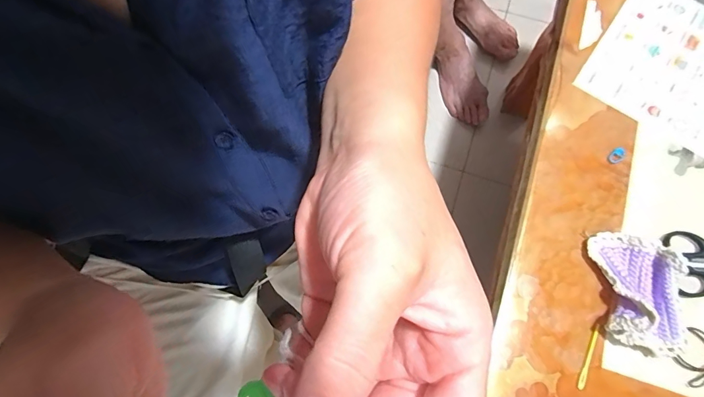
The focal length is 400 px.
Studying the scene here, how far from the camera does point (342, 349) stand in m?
0.113

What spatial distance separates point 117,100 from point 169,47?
0.038 m

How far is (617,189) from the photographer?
472 millimetres

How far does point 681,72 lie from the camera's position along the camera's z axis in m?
0.524

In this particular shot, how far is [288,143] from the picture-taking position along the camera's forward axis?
26.0 centimetres

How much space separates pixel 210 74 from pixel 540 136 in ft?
1.362

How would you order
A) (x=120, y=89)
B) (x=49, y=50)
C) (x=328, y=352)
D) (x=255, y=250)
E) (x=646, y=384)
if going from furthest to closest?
(x=646, y=384) → (x=255, y=250) → (x=120, y=89) → (x=49, y=50) → (x=328, y=352)

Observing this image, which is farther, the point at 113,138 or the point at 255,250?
the point at 255,250

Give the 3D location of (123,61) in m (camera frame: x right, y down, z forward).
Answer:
(-0.110, -0.065, 0.190)

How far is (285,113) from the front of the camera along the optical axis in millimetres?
243

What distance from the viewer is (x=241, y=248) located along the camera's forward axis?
1.190 feet

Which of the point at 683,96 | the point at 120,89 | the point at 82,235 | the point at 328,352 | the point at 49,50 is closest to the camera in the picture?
the point at 328,352

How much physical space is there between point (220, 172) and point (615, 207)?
435 millimetres

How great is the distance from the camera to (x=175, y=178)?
0.833ft

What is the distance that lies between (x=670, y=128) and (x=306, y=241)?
530mm

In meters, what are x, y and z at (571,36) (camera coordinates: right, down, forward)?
(0.284, -0.210, 0.541)

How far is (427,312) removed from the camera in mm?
136

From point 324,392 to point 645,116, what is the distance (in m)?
0.556

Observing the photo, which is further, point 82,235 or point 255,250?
point 255,250

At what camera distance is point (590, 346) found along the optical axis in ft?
1.382

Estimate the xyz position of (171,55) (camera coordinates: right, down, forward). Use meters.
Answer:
(-0.090, -0.071, 0.196)

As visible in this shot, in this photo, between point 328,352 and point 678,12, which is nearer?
point 328,352

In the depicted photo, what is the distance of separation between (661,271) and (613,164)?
0.425ft
